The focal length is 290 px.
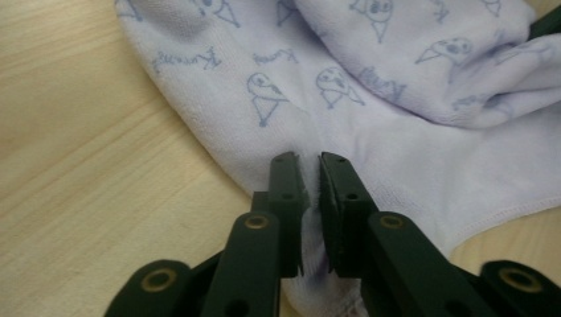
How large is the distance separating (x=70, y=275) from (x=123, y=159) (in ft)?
0.136

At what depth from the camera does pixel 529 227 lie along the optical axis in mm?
141

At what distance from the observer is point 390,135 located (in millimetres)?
128

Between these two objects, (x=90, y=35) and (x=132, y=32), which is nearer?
(x=132, y=32)

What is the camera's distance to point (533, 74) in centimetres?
14.8

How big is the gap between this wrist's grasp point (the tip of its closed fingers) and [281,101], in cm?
3.1

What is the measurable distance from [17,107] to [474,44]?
21.4 cm

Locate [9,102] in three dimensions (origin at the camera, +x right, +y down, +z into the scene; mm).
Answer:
(-100, -21, 106)

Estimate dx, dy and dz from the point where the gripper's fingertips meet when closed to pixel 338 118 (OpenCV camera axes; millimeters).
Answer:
(16, -25, 13)

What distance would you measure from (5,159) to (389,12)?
0.184 metres

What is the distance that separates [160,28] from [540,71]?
0.184 m

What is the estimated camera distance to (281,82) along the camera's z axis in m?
0.124

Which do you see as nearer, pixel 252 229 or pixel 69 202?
pixel 252 229

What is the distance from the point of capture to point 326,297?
0.087 metres

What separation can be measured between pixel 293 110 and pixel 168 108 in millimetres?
50

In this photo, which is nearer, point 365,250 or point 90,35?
point 365,250

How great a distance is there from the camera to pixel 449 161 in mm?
136

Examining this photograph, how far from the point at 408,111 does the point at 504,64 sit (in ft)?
0.174

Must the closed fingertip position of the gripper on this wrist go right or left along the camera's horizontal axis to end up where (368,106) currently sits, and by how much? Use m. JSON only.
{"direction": "right", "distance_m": 0.034}

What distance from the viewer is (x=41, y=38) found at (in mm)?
121

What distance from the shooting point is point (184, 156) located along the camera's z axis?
115 millimetres

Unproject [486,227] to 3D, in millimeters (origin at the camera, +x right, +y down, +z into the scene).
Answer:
(89, 30, 123)

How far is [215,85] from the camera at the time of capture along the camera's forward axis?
0.103 m

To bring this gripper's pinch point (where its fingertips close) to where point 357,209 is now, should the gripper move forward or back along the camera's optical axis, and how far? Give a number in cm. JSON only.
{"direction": "back", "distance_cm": 3.8}

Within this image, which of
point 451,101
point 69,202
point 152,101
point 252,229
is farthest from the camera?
point 451,101

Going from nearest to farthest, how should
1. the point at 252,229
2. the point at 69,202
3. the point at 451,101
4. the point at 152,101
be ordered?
the point at 252,229
the point at 69,202
the point at 152,101
the point at 451,101

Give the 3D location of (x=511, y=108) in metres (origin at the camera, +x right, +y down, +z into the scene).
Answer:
(0.126, -0.027, 0.156)
